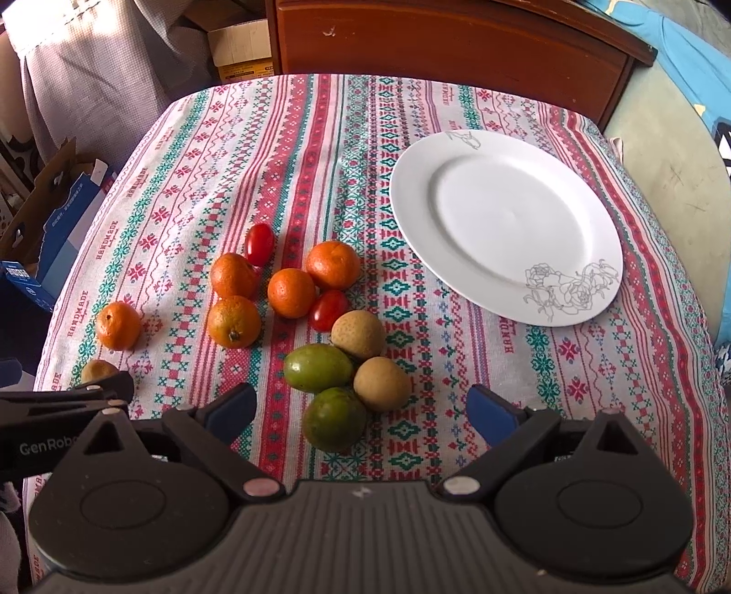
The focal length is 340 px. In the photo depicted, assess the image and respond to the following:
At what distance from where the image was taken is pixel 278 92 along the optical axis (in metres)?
0.320

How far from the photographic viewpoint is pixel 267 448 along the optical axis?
0.544 feet

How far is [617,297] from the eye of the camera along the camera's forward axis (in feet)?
0.717

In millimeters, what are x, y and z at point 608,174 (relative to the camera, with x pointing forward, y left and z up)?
(290, -282, 151)

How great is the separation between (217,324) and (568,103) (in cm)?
47.0

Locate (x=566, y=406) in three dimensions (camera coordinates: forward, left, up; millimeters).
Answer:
(178, -128, -62)

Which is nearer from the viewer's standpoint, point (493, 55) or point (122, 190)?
point (122, 190)

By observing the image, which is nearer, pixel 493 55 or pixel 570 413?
pixel 570 413

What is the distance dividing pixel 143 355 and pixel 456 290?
20.4cm

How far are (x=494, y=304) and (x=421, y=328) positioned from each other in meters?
0.048

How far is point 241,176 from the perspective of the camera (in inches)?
10.13

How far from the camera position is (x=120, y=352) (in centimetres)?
18.8

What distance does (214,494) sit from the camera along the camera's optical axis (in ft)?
0.167

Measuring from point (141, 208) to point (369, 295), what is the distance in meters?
0.215

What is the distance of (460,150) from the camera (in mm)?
273

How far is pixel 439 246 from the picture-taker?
0.724 ft

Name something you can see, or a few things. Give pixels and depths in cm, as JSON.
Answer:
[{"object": "empty white plate", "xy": [505, 228], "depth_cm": 24.0}, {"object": "light green fruit", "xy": [318, 368], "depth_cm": 16.8}, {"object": "dark green fruit", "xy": [333, 418], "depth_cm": 15.1}, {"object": "wooden headboard", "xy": [457, 41], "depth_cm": 28.5}]

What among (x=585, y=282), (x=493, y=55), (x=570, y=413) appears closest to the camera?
(x=570, y=413)
